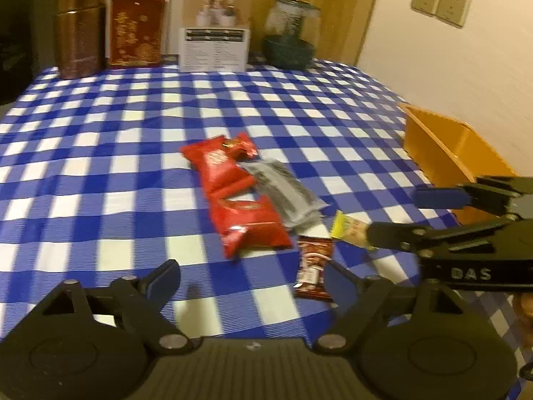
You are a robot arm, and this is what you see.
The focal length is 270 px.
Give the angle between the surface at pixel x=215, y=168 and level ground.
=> 33 deg
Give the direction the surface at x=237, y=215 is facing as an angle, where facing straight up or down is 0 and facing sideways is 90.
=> 12 deg
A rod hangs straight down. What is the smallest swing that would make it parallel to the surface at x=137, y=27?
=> 1 deg
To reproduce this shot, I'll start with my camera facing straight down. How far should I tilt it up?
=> 47 deg
